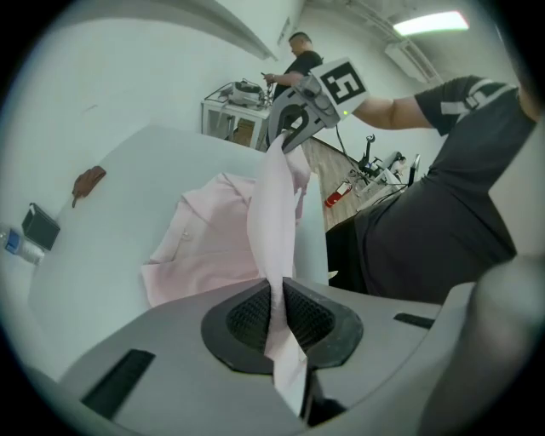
[INFO] depth at the spot at pixel column 233, row 134 (centimetres): 181
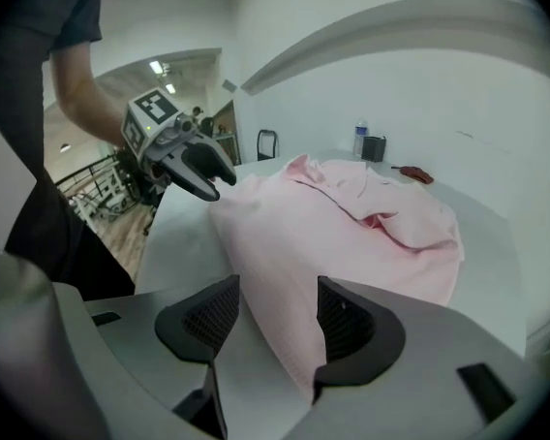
[INFO] depth at the spot at pixel column 282, row 151 (centimetres): 148
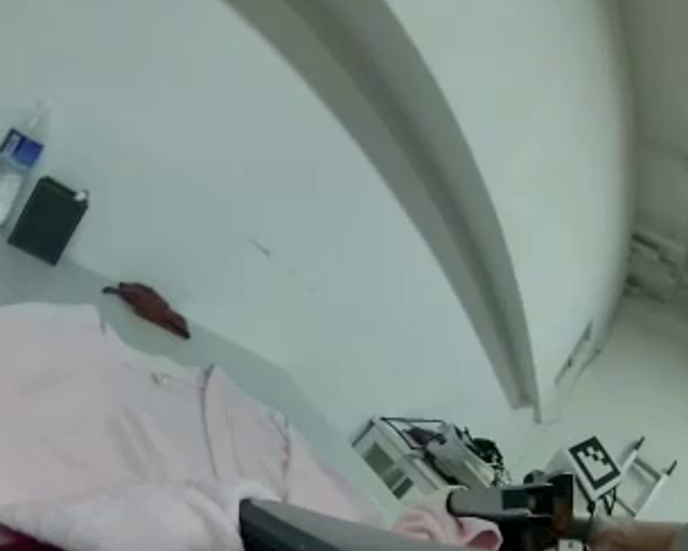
[INFO] depth at the spot at pixel column 348, row 421 (centimetres): 121
